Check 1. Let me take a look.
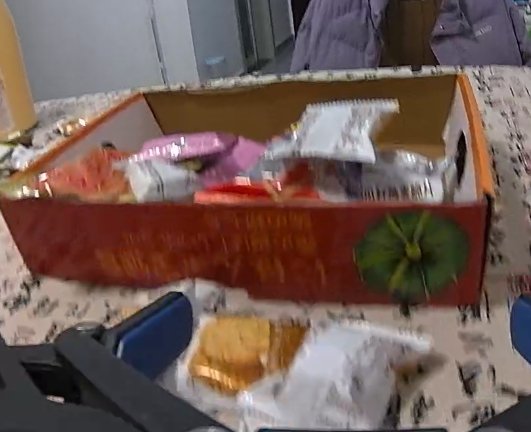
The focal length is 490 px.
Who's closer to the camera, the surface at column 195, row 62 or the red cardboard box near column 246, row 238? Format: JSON {"result": "red cardboard box near column 246, row 238"}
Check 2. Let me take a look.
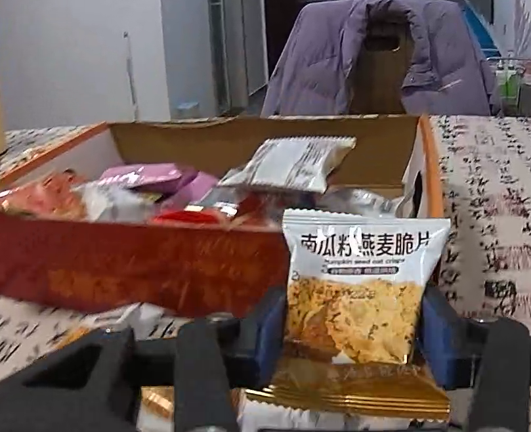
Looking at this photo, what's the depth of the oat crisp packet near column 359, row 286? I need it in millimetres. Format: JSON {"result_mm": 141}
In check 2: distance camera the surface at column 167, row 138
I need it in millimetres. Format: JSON {"result_mm": 484}
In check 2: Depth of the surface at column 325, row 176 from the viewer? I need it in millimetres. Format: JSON {"result_mm": 269}
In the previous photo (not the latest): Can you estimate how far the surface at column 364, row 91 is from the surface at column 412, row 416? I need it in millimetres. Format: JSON {"result_mm": 302}
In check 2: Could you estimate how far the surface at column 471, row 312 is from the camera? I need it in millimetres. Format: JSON {"result_mm": 264}
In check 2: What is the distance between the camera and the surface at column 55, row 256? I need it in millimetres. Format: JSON {"result_mm": 283}
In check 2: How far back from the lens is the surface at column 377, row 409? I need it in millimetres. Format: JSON {"result_mm": 125}
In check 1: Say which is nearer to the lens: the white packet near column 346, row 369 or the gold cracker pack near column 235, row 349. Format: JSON {"result": "white packet"}
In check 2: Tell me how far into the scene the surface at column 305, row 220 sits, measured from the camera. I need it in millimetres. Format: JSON {"result_mm": 159}
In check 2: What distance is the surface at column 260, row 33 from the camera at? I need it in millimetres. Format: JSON {"result_mm": 4628}
